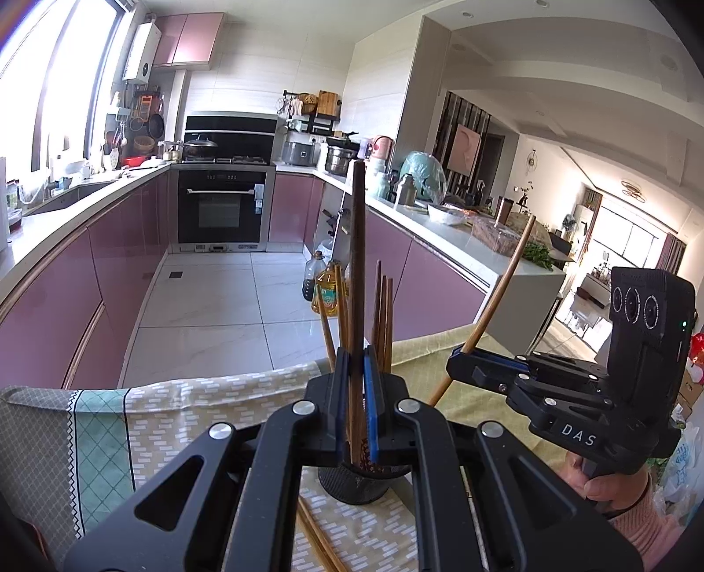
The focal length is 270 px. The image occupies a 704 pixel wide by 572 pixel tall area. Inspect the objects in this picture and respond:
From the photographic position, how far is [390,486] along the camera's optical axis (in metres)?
0.236

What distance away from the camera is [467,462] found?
0.204 ft

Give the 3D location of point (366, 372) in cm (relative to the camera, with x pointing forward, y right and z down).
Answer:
(10.1, 0.5, 3.4)

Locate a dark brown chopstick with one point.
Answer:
(357,247)

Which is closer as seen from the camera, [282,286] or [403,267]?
[403,267]

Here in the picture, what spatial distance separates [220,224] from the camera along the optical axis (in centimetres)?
206.1

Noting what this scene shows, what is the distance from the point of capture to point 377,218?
50.48 inches

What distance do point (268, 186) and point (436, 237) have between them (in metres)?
1.656

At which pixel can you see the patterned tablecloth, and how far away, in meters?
(176,418), 0.233 meters

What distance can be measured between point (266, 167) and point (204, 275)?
38.91 inches

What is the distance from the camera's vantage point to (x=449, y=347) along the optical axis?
475mm

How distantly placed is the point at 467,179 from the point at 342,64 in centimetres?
237.1

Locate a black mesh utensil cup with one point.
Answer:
(357, 482)

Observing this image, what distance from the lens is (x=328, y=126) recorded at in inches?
95.76

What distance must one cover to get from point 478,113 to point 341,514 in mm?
4354

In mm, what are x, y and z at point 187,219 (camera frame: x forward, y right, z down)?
(1898, -1376, -544)

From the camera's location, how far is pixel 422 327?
3.284ft

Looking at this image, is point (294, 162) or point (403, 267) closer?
point (403, 267)

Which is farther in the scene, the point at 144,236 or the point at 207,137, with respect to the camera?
the point at 207,137

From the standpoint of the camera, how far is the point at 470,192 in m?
3.506
